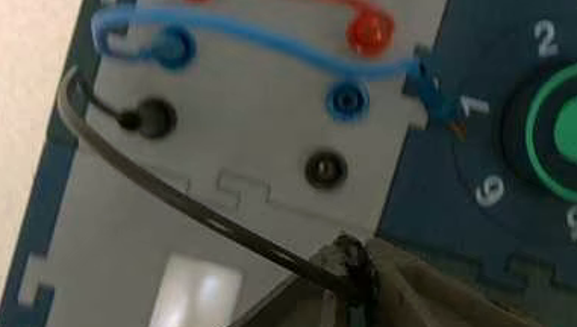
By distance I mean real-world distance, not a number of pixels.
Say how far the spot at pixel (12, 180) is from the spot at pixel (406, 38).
Roughly 18.9 centimetres
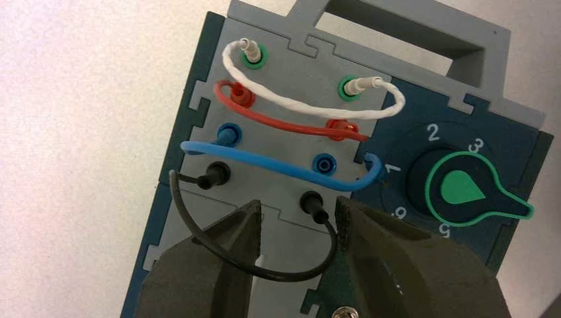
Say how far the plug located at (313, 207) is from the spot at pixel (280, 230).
Roughly 2.6 centimetres
